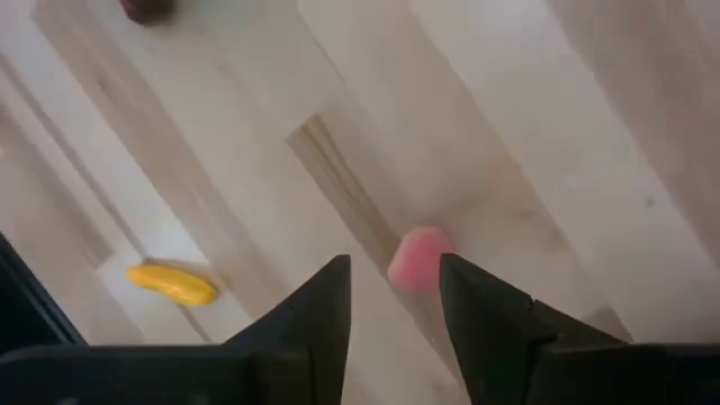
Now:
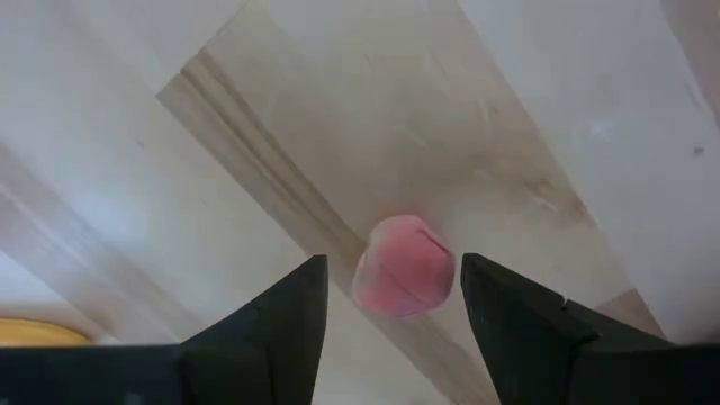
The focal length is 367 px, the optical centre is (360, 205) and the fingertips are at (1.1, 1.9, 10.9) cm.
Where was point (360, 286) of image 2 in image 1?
[393, 272]
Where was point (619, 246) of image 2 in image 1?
[594, 271]
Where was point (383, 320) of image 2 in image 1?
[407, 301]
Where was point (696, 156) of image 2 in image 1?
[648, 207]
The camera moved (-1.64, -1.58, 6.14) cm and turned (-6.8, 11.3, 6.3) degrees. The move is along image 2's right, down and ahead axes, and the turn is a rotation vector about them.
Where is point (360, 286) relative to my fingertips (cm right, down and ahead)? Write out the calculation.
Same point in image 1: (393, 272)
Lens distortion: small
With the camera's turn undone = (393, 272) rotated by (6.8, -11.3, -6.3) degrees = (325, 228)
Parallax in y = 228 - 286 = -58 px
Pixels from centre = 228 - 205 = 23 px
Depth = (focal length * move down - pixels from centre * move ahead) / parallax = (367 * (-1.58) - 23 * 6.14) / (-58) = (-579.86 - 141.22) / (-58) = -721.08 / (-58) = 12.4 cm
Right of the camera = (x - centre x) * depth / focal length = (360 - 360) * 12.4 / 367 = 0.0 cm
Down from the camera = (y - centre y) * depth / focal length = (286 - 205) * 12.4 / 367 = 2.7 cm
From the fingertips = (right, down, depth) - fingertips = (0.0, 2.7, 12.4) - (1.1, 1.9, 10.9) = (-1.1, 0.8, 1.5) cm
Is that point where the fingertips would close? maybe
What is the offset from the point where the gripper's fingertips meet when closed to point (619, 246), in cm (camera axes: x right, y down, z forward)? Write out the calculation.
Same point in image 1: (594, 271)
Lens distortion: small
With the camera's turn undone = (594, 271) rotated by (6.8, -11.3, -6.3) degrees = (504, 203)
Parallax in x = 504 - 619 = -115 px
Pixels from centre = 504 - 360 = 144 px
Depth = (focal length * move right - pixels from centre * move ahead) / parallax = (367 * (-1.64) - 144 * 6.14) / (-115) = (-601.88 - 884.16) / (-115) = -1486.04 / (-115) = 12.9 cm
Right of the camera = (x - centre x) * depth / focal length = (619 - 360) * 12.9 / 367 = 9.1 cm
Down from the camera = (y - centre y) * depth / focal length = (246 - 205) * 12.9 / 367 = 1.4 cm
From the fingertips = (right, down, depth) - fingertips = (9.1, 1.4, 12.9) - (1.1, 1.9, 10.9) = (8.0, -0.5, 2.0) cm
Is that point where the fingertips would close? no
